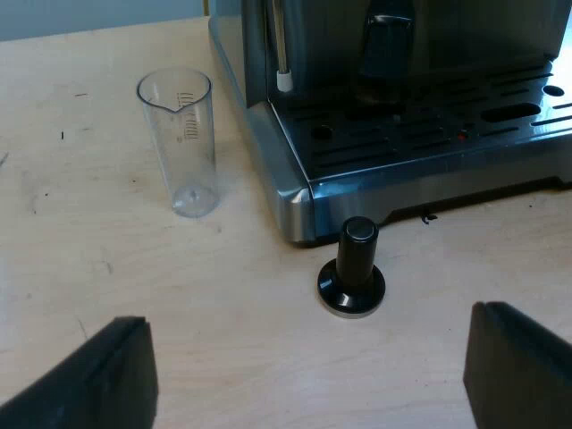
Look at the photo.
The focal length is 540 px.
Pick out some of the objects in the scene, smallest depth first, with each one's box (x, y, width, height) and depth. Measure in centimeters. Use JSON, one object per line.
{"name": "black coffee tamper", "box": [317, 217, 68, 101], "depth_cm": 37.8}
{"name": "clear plastic measuring cup", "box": [137, 67, 82, 150], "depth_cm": 40.3}
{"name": "silver espresso machine", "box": [210, 0, 362, 244], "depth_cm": 46.5}

